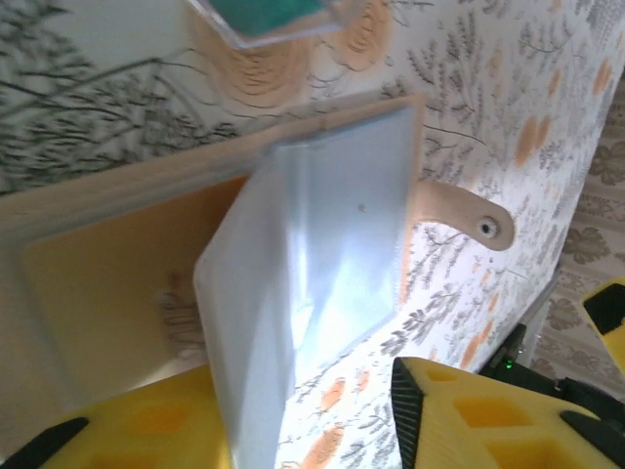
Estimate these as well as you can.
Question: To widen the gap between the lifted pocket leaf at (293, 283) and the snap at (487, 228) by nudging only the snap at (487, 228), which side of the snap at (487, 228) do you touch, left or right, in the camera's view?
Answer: Left

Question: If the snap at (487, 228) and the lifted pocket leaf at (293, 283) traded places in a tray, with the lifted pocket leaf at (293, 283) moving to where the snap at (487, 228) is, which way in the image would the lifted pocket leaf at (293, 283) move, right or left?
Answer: Right

